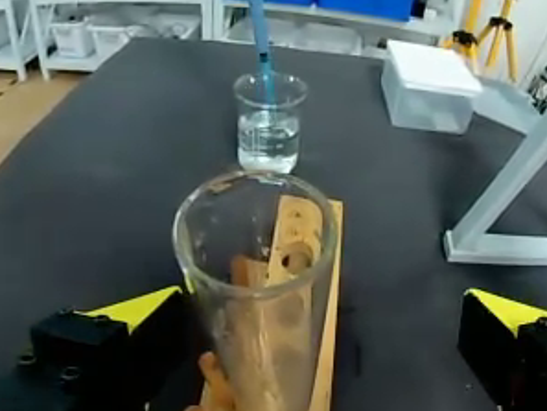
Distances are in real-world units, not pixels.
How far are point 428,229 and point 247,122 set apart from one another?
18.5cm

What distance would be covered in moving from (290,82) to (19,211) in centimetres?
29.3

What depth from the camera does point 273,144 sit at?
343 millimetres

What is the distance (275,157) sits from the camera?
35.4cm

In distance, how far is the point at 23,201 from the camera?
0.330m

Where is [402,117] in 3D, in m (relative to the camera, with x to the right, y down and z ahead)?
(0.153, -0.104, 0.436)

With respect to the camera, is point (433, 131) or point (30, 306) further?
point (433, 131)

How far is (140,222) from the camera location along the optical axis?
12.75 inches

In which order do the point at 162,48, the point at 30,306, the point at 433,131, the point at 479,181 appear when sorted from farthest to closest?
the point at 162,48 > the point at 433,131 > the point at 479,181 > the point at 30,306

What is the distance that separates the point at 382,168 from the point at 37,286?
341 mm

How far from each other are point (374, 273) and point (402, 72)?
25.0 centimetres

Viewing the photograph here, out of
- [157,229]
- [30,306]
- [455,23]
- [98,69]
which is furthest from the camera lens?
[455,23]

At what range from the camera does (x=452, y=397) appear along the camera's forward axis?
21.5 cm

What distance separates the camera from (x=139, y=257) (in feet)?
0.977

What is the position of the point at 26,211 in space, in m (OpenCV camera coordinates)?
(-0.240, 0.013, 0.322)

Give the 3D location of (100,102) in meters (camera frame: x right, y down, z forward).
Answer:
(-0.231, -0.127, 0.463)

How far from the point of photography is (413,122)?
43.8cm

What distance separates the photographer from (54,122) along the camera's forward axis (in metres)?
0.429

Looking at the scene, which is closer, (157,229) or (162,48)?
(157,229)

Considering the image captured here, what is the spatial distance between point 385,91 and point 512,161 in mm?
279

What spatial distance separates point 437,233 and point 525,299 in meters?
0.101

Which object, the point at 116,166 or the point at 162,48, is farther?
the point at 162,48

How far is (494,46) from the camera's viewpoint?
156.0 centimetres
